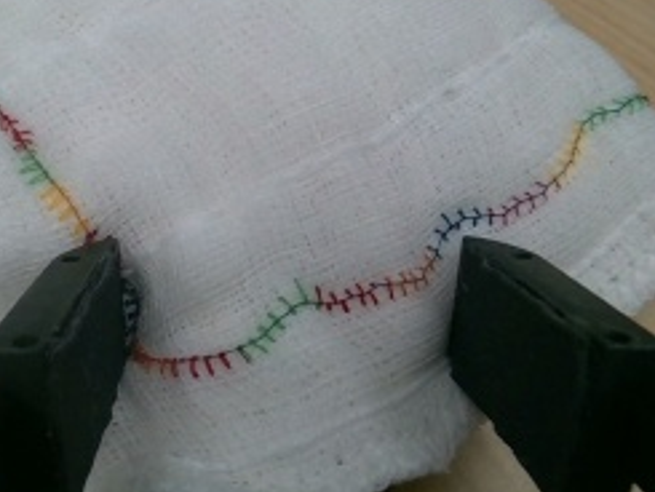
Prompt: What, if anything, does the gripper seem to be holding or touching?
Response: Possibly touching the fabric, but not clearly gripping it

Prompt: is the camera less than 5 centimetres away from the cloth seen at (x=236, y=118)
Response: Nope

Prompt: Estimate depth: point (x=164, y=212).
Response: 8.7 centimetres

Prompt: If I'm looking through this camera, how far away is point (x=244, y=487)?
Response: 8.1 centimetres

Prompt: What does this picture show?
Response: A close-up from a gripper's camera shows its two dark fingers over a white woven cloth with a wavy line of multicoloured stitching, on a light wood-coloured surface.

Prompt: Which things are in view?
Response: A white cloth with colourful stitching, two black gripper fingers and a light wood-coloured surface are in view.

